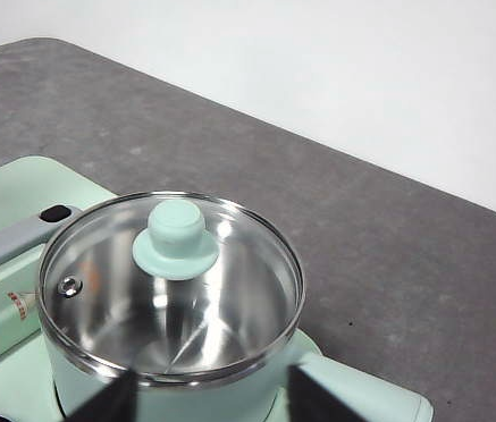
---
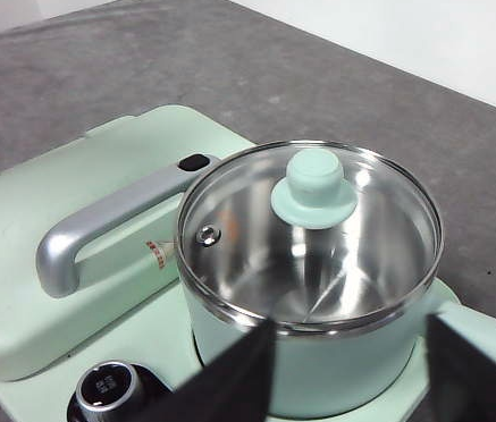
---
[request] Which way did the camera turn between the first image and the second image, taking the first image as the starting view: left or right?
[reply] left
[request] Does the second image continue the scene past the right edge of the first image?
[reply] no
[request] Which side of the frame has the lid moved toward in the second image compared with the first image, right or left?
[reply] right
